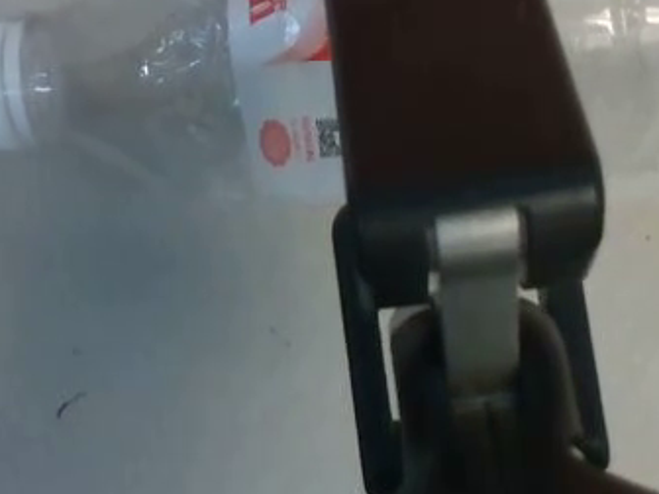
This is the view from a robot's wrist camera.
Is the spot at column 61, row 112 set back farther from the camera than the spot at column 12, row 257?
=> No
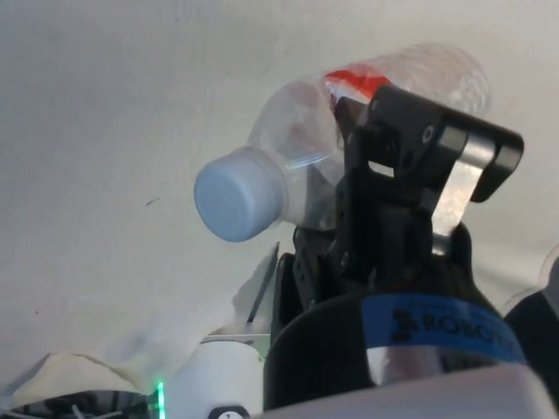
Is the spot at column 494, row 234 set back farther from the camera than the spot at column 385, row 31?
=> Yes
